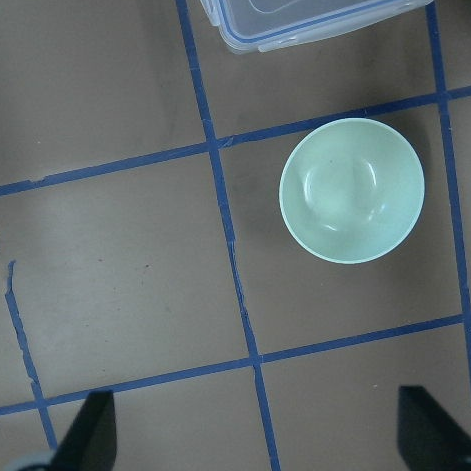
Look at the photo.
the green bowl at <351, 185> how wide
Tell me briefly.
Best guess: 13.4 centimeters.
Find the depth of the green bowl at <351, 185>. Tell me briefly.
The depth is 48.2 centimeters.
